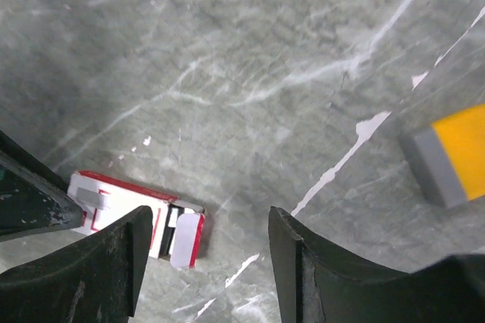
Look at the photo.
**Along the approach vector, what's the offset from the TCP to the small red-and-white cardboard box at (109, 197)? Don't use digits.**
Thirty-five millimetres.

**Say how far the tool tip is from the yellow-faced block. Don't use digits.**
One hundred thirty-nine millimetres.

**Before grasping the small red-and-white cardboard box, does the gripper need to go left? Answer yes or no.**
Yes.

